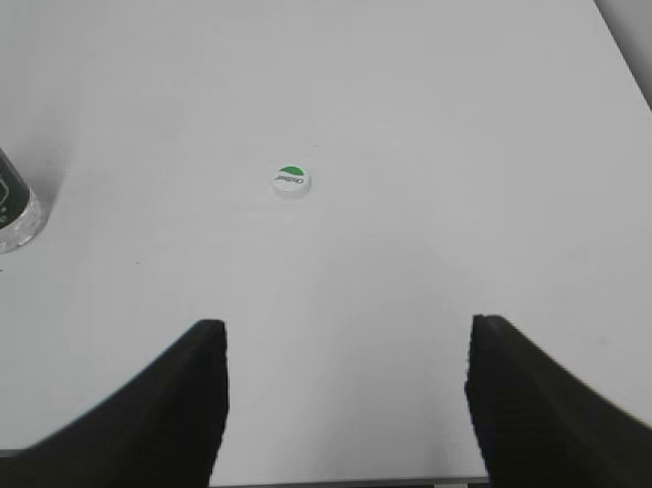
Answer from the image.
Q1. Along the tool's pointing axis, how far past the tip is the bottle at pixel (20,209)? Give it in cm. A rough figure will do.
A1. About 28 cm along the axis.

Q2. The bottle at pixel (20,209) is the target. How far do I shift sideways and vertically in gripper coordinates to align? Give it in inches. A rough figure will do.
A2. It's 9 in to the left and 3 in down in the gripper's frame.

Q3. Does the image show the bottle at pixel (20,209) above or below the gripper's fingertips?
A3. The bottle at pixel (20,209) appears above the gripper's fingertips in the image.

